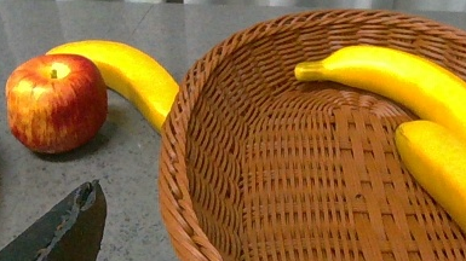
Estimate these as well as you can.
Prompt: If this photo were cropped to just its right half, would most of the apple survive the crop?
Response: no

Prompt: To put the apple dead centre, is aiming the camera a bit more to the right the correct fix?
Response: no

